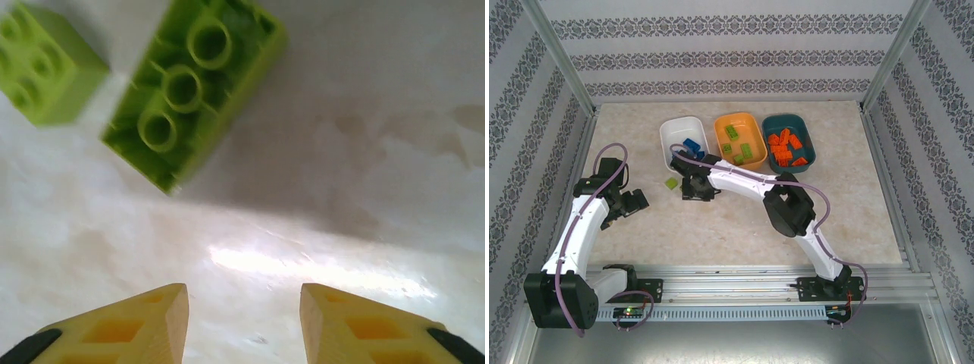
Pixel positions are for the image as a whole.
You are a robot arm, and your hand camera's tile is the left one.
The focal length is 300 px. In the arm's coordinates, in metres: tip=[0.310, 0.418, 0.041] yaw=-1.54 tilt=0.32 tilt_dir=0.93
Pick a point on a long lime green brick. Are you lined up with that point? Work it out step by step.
Long lime green brick: at (193, 87)
Spot straight below the gripper: (263, 250)
Error right in the image ≈ -0.023 m
Error up in the image ≈ 0.064 m
Image right, in the arm's axes = (cos(yaw), sin(yaw)) = (cos(-1.54), sin(-1.54)) = (0.031, -1.000)
Image up, in the arm's axes = (-sin(yaw), cos(yaw)) = (1.000, 0.031)
Move = error right × image right + error up × image up = -0.023 × (0.031, -1.000) + 0.064 × (1.000, 0.031) = (0.063, 0.025) m
New position = tip + move = (0.310, 0.418) + (0.063, 0.025) = (0.373, 0.443) m
Length of the move = √(0.063² + 0.025²) = 0.068 m
Lined up (within 0.02 m)? 0.068 ≥ 0.02, so no
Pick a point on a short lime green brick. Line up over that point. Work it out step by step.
Short lime green brick: at (41, 65)
Spot straight below the gripper: (263, 250)
Error right in the image ≈ -0.078 m
Error up in the image ≈ 0.072 m
Image right, in the arm's axes = (cos(yaw), sin(yaw)) = (cos(-1.54), sin(-1.54)) = (0.031, -1.000)
Image up, in the arm's axes = (-sin(yaw), cos(yaw)) = (1.000, 0.031)
Move = error right × image right + error up × image up = -0.078 × (0.031, -1.000) + 0.072 × (1.000, 0.031) = (0.070, 0.080) m
New position = tip + move = (0.310, 0.418) + (0.070, 0.080) = (0.380, 0.498) m
Length of the move = √(0.070² + 0.080²) = 0.106 m
Already lined up (within 0.02 m)? 0.106 ≥ 0.02, so no
